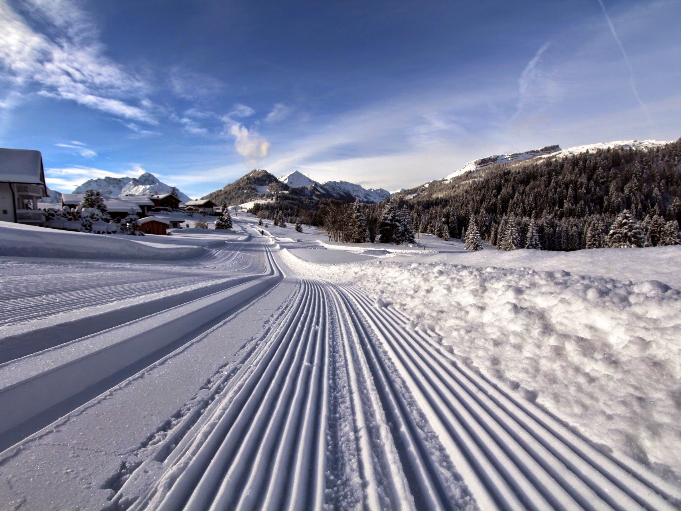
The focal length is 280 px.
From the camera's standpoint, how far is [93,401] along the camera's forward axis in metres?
2.83

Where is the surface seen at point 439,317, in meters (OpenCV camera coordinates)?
(2.02, 1.26, 5.63)

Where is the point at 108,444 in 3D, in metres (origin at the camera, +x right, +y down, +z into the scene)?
(-1.80, 1.48, 2.30)

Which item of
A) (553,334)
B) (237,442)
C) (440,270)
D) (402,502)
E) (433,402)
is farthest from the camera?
(440,270)

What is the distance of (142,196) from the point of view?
75.8m

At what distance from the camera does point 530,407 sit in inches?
110

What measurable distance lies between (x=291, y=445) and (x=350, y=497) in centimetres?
65

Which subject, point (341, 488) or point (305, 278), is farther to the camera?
point (305, 278)

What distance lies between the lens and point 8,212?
23.0 metres

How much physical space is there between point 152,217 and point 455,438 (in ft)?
171

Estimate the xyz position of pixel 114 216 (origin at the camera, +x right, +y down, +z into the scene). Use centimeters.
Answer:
(-4294, -736, 5628)

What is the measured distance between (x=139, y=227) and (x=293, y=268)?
1280 inches

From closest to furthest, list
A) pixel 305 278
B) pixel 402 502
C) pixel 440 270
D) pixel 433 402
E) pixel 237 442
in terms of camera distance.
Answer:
pixel 402 502
pixel 237 442
pixel 433 402
pixel 440 270
pixel 305 278

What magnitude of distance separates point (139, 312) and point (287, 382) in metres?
3.97

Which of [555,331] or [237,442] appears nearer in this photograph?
[237,442]

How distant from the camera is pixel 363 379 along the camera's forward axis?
3467 millimetres

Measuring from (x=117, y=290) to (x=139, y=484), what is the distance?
7.04 m

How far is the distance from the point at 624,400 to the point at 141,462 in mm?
4073

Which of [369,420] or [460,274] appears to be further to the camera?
[460,274]

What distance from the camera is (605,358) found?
9.44 feet

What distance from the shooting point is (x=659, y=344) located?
104 inches

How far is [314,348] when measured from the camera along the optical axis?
447 cm

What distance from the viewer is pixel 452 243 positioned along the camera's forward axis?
71738mm
